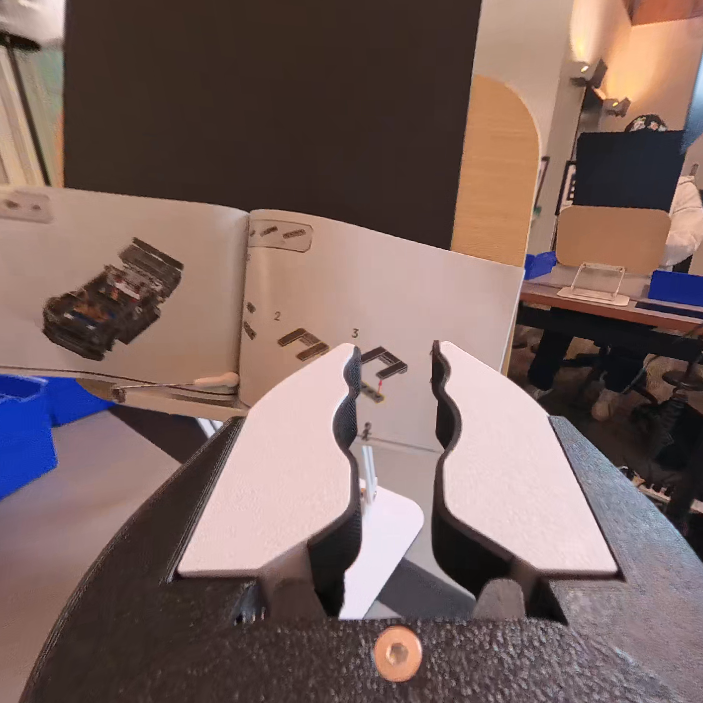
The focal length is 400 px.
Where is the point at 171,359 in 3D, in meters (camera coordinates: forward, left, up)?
(0.296, 0.120, -0.008)

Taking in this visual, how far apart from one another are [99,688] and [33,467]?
511mm

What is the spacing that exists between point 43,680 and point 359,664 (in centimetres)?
4.0

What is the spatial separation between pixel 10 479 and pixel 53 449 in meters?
0.047

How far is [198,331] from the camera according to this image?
28.9cm

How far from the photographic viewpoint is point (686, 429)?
60.01 inches

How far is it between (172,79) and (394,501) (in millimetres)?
396

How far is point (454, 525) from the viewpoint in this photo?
0.217 ft

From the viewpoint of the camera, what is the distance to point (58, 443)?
1.741 feet

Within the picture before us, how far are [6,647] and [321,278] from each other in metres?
0.335

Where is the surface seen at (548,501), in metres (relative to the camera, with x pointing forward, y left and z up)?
(0.068, -0.037, -0.028)

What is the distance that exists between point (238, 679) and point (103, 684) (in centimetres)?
1.8

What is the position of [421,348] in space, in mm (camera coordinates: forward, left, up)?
(234, -44, 0)

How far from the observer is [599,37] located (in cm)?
417.7

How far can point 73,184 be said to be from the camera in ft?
1.119

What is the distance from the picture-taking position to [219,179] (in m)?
0.289

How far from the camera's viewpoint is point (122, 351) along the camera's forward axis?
0.305 m

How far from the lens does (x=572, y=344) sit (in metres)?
2.888
